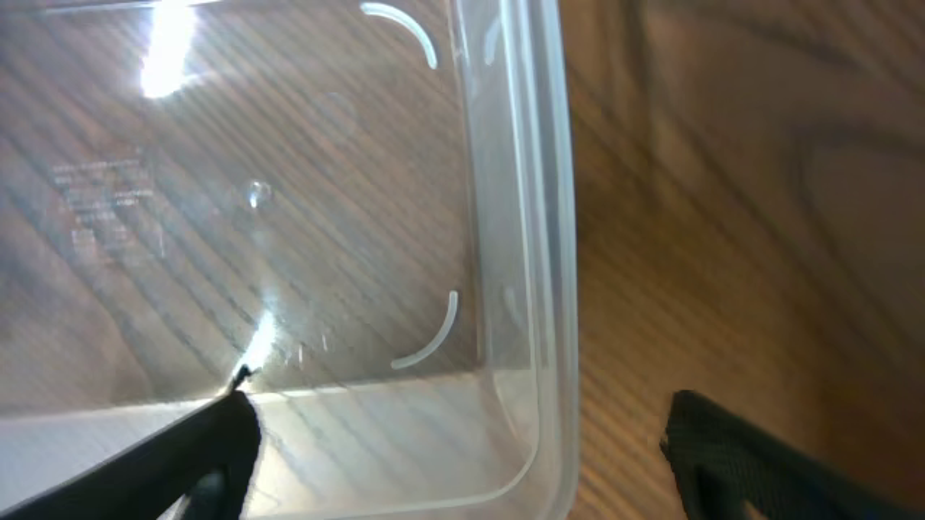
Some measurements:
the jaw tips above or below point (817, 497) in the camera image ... above
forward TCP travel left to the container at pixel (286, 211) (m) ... 0.107
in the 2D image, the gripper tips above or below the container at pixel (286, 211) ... below
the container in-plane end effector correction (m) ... left: 0.069; up: 0.010
